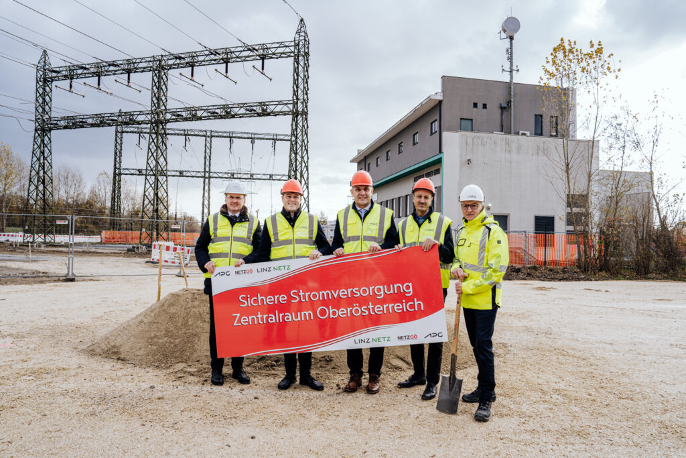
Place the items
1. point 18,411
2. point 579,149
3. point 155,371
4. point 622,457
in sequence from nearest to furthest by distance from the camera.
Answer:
point 622,457
point 18,411
point 155,371
point 579,149

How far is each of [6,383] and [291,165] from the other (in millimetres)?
20952

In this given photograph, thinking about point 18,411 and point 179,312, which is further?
point 179,312

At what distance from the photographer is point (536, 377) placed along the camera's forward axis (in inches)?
197

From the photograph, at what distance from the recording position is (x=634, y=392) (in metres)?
4.52

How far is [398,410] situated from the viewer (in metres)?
4.02

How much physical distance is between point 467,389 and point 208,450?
2892 mm

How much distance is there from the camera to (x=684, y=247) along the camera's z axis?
18.2 m

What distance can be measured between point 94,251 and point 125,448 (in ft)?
64.4

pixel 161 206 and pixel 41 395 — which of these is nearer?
pixel 41 395

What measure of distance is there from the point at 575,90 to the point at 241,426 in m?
24.3

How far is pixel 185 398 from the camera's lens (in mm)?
4254

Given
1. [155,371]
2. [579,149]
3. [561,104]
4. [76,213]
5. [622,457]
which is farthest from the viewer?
[76,213]

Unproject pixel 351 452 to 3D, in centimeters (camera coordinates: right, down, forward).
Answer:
(7, 176, 318)

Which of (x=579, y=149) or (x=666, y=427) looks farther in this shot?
(x=579, y=149)

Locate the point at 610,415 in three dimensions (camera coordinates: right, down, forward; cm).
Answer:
(260, 181, 393)

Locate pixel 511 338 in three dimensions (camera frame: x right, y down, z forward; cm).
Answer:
(293, 190, 703)

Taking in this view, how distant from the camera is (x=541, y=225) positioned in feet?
85.9

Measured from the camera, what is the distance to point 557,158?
26.3 m

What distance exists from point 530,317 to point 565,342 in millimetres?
2265

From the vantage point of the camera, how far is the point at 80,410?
3928 millimetres

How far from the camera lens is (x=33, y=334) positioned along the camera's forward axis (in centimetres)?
687

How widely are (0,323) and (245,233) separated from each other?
20.6 ft
